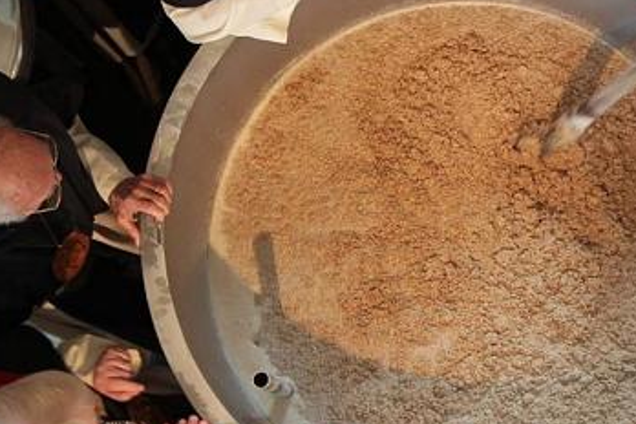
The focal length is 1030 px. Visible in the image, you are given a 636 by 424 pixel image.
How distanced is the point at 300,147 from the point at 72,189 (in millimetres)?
690

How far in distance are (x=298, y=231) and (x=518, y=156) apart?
2.07 ft

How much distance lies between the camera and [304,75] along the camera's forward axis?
295 cm

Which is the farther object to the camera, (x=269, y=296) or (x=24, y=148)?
(x=269, y=296)

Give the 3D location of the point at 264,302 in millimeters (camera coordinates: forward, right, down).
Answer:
(2857, -141, 243)

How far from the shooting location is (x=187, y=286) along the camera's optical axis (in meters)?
2.73

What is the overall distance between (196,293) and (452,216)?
0.70 meters

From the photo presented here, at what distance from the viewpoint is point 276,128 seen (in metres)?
2.93

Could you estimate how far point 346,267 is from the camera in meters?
2.79

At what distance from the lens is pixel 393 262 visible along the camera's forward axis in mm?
2766

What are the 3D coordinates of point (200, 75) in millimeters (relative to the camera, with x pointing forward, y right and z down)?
(2579, -286, -336)

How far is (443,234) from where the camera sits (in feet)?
8.98

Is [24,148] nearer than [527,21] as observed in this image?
Yes

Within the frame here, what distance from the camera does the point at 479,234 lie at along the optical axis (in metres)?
2.71

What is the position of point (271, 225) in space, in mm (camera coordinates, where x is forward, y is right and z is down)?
(2881, -124, 36)

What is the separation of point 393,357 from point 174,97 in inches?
34.4

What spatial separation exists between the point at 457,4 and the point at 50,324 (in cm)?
136

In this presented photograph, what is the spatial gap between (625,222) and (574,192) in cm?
15

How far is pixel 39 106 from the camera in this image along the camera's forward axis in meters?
2.38

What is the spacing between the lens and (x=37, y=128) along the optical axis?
2.35 metres

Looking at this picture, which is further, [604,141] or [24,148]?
[604,141]
